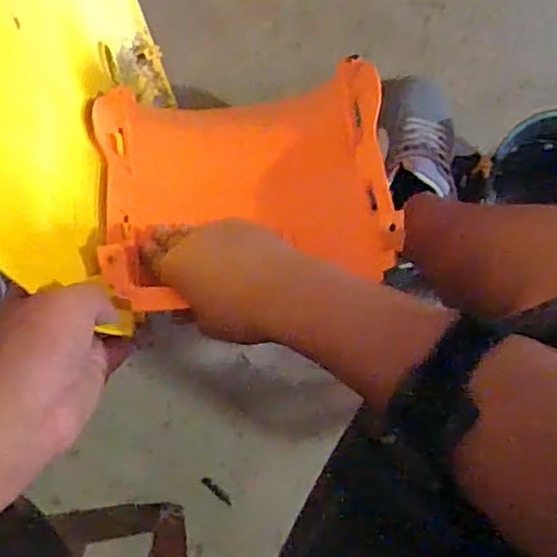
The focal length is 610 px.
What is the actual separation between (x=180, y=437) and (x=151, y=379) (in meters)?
0.08

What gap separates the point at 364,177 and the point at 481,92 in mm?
418

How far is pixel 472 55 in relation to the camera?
816mm

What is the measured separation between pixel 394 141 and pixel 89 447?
527 mm

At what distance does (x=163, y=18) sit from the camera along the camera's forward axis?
2.526ft

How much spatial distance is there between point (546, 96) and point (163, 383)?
0.62 meters

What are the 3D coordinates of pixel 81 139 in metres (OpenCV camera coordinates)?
(-0.160, -0.113, 0.491)

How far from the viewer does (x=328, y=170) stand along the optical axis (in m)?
0.50

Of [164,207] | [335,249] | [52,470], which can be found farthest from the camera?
[52,470]

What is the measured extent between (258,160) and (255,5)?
359 millimetres

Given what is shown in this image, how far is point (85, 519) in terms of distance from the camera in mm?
749

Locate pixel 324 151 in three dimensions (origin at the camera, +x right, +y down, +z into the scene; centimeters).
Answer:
(3.8, -10.6, 50.8)

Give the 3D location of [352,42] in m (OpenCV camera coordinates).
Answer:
(0.097, -0.312, 0.805)

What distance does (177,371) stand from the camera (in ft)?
2.54

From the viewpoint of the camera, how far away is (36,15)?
46.7cm

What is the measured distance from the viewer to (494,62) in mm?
814

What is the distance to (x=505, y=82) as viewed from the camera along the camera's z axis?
80.9 cm

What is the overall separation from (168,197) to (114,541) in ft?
1.58

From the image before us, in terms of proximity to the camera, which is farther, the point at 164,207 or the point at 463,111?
the point at 463,111

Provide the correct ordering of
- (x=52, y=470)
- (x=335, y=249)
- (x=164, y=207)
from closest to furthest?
(x=335, y=249) < (x=164, y=207) < (x=52, y=470)

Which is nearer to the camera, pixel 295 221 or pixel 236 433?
pixel 295 221

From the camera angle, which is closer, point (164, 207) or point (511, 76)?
point (164, 207)

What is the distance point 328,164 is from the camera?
500 millimetres
